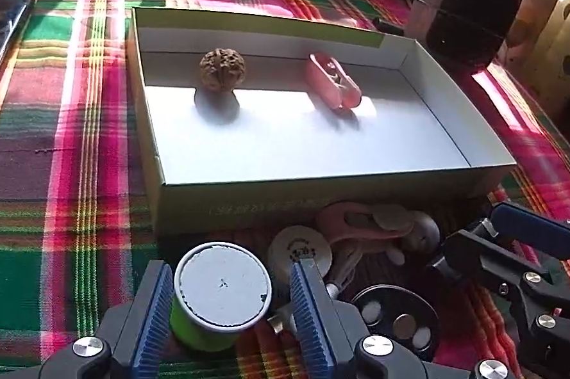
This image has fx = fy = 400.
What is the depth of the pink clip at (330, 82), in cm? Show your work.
Real span ≈ 4.8 cm
Opposite edges: (309, 57), (353, 109)
Apparent span = √((353 - 309)² + (109 - 57)²) = 68 px
Distance from the camera = focal length · real span / apparent span = 400 · 4.8 / 68 = 28.2 cm
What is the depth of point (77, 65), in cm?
23.5
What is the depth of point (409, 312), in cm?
14.8
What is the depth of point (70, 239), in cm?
16.0
